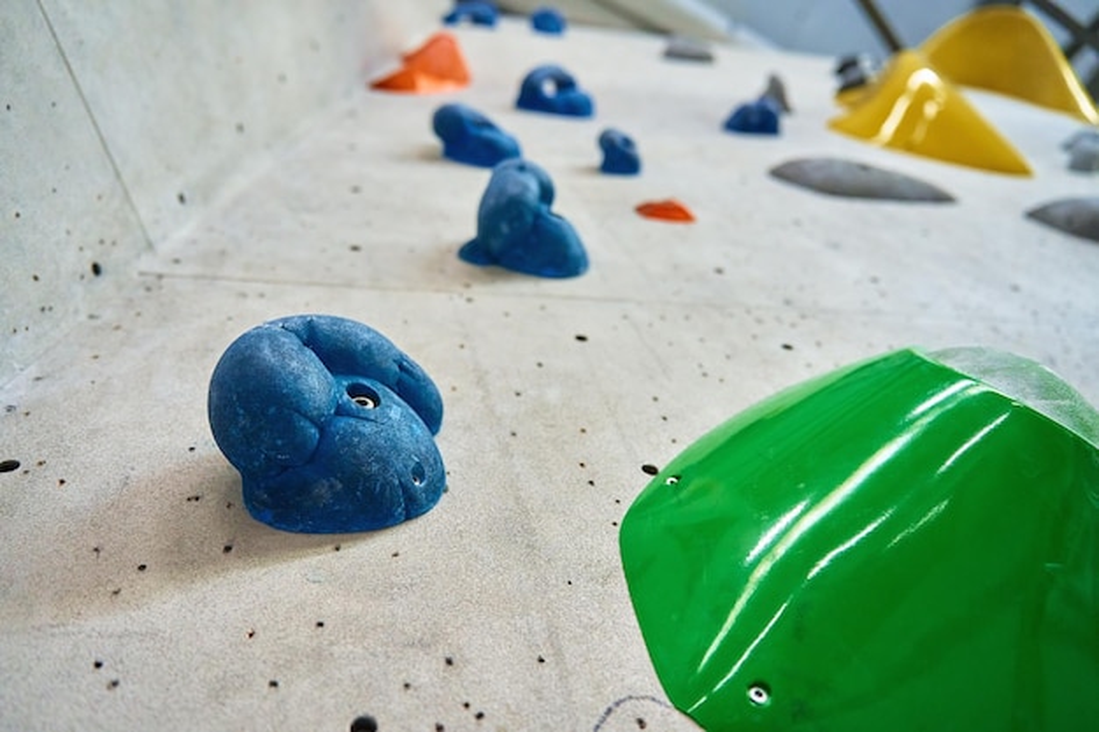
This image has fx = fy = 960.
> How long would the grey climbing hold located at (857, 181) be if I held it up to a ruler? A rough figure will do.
Approx. 0.3 meters.
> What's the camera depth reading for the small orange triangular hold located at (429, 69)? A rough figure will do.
Approx. 2.1 meters.
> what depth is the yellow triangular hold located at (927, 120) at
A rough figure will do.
Approx. 2.1 meters.
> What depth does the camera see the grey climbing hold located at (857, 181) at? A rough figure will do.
Approx. 1.7 meters.
